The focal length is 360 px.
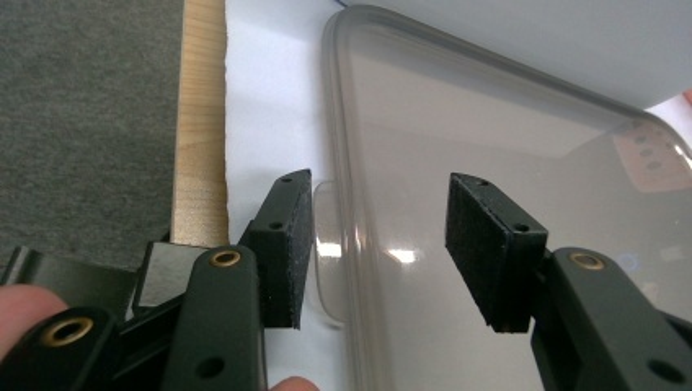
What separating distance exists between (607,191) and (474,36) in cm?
11.9

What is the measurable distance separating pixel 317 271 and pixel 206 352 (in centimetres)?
5.5

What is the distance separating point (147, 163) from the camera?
2.545 feet

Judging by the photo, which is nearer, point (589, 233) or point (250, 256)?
point (250, 256)

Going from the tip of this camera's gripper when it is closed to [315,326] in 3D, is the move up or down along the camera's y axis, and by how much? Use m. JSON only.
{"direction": "down", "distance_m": 0.034}

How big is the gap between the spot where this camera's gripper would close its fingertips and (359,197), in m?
0.009

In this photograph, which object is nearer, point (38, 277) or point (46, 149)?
point (38, 277)

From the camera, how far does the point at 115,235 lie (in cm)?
69.3

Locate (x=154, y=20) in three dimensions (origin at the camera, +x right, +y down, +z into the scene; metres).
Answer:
(-0.517, -0.474, 0.949)

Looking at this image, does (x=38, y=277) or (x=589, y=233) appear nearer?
(x=38, y=277)

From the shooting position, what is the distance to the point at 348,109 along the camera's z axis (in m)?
0.134

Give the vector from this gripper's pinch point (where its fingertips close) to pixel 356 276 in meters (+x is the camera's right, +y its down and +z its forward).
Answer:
(-0.007, 0.022, -0.007)

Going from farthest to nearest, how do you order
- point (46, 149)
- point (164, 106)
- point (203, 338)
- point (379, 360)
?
1. point (164, 106)
2. point (46, 149)
3. point (379, 360)
4. point (203, 338)

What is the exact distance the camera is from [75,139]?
2.413 feet

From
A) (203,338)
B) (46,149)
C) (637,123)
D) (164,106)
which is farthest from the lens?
(164,106)

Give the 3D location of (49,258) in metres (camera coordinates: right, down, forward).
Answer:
(-0.100, 0.021, 0.119)

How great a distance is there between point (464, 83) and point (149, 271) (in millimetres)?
166

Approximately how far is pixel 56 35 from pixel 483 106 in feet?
3.370

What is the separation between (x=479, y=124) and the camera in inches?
6.97

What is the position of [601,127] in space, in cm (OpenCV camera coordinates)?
(17.0, -4.5, 23.4)

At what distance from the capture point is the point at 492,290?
74 mm

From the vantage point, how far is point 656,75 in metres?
0.236

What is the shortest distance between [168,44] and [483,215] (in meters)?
1.071

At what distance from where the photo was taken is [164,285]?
4.31 inches

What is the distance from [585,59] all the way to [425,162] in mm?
150

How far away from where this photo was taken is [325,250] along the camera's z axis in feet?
0.344

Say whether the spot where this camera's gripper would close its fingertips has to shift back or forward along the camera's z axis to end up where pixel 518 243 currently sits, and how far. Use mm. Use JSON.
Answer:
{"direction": "back", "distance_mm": 43}
